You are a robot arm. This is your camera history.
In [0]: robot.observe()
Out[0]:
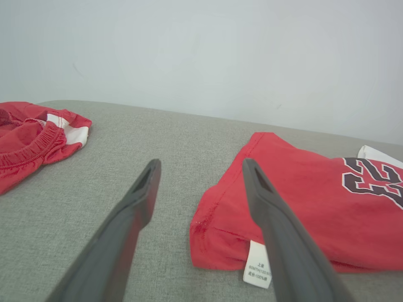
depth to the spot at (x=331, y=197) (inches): 8.7
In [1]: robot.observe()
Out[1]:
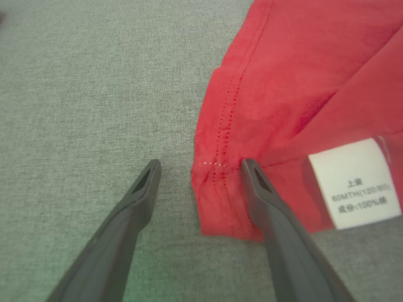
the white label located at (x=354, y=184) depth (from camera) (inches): 3.1
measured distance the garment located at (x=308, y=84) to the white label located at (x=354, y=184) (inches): 2.7
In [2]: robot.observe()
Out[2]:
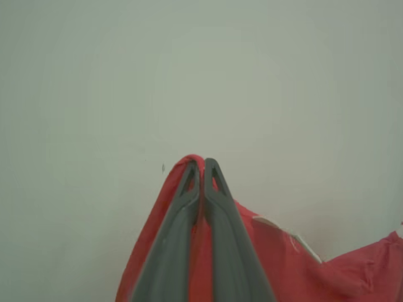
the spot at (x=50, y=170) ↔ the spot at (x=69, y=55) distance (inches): 6.9
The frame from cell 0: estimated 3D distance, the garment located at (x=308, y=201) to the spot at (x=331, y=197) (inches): 1.3
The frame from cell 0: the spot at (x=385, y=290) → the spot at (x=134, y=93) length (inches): 24.9
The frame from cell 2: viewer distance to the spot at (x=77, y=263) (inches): 8.8
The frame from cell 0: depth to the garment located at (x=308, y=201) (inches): 8.4
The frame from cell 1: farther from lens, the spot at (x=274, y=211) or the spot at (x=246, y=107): spot at (x=246, y=107)
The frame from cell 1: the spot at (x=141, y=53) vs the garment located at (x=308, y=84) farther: spot at (x=141, y=53)
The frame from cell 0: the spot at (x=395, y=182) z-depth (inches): 10.4
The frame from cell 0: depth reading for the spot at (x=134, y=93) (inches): 23.4
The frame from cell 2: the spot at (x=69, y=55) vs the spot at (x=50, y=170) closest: spot at (x=50, y=170)
